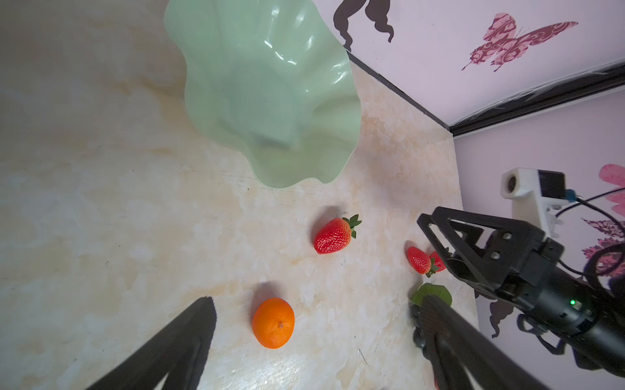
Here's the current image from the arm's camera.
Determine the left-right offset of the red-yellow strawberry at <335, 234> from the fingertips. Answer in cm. right 2.9 cm
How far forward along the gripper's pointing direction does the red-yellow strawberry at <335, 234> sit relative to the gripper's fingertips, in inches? ~6.7 in
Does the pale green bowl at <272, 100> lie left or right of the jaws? left
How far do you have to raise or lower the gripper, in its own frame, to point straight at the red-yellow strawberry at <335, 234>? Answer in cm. down 9.7 cm
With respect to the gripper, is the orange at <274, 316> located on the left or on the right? left
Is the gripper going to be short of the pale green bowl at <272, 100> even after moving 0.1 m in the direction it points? yes
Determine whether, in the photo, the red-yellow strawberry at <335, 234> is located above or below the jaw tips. above
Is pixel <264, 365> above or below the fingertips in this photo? below
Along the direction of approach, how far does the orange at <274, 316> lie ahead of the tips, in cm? ~8.0 cm
